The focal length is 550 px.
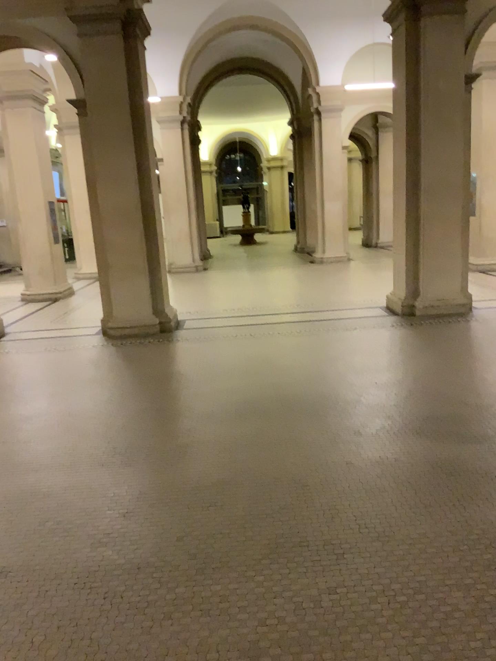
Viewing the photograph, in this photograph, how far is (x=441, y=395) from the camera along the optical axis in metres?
4.56

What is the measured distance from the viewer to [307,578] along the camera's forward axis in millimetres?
2459

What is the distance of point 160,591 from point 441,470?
6.03ft

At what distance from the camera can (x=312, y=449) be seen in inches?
147

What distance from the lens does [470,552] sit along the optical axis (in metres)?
2.57

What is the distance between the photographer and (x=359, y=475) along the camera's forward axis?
3.36m

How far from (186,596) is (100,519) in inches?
33.8

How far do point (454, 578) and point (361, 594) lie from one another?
0.43 metres

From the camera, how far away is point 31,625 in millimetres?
2275

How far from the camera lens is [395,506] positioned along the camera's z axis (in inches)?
118

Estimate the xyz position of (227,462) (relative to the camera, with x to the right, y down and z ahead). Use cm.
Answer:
(-13, 92, 363)

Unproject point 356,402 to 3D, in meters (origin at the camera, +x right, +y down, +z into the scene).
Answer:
(0.90, 0.66, 4.52)

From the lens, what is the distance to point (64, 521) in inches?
120

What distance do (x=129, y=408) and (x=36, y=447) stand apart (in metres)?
0.86

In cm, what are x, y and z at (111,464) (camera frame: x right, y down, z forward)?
(-91, 95, 369)

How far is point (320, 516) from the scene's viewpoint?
116 inches

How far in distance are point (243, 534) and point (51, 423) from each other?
228 centimetres
